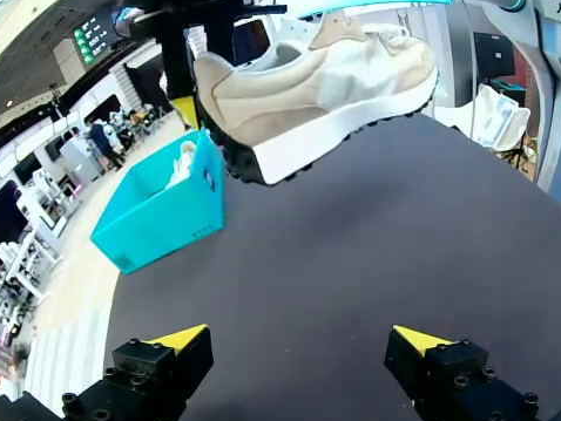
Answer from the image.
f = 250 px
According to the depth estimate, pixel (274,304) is 34.1 cm from the camera.
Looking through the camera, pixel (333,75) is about 16.6 cm away.
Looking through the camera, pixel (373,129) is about 63.9 cm away.
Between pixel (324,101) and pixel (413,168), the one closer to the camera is pixel (324,101).
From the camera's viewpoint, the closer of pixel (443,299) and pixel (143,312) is pixel (443,299).
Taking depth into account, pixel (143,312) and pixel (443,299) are 51.8 cm apart.
